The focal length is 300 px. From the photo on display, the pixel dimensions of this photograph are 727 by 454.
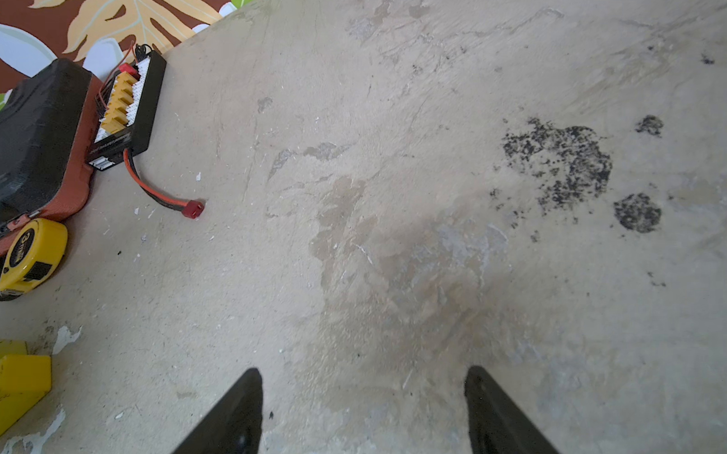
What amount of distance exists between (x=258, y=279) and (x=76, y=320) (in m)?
0.18

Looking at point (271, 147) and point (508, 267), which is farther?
point (271, 147)

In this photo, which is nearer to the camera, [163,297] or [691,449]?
[691,449]

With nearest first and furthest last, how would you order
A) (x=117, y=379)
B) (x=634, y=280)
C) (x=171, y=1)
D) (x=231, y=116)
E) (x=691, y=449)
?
(x=691, y=449)
(x=634, y=280)
(x=117, y=379)
(x=231, y=116)
(x=171, y=1)

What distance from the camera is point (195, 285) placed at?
0.23 m

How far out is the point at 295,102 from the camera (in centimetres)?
26.3

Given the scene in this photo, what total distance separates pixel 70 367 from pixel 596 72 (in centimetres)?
41.8

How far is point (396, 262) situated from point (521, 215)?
2.86 inches

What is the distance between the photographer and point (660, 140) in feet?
0.51

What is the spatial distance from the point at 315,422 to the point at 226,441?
10.4cm

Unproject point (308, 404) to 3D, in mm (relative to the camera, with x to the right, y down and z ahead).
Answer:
(-30, 90, 170)

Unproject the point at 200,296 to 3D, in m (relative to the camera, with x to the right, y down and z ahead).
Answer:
(-0.117, 0.046, 0.221)

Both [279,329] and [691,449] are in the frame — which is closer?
[691,449]

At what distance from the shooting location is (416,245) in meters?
0.18

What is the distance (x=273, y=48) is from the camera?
30.5 cm

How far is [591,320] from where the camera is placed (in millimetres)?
140

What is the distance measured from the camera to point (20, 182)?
0.27 meters

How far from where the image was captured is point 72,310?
0.26 metres

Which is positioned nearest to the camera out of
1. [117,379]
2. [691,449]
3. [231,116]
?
[691,449]

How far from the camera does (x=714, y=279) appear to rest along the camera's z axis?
13.1 centimetres

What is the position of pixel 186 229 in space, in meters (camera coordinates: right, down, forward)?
(-0.146, 0.002, 0.251)

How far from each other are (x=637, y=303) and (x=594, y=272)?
0.062 feet

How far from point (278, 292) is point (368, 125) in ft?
0.42
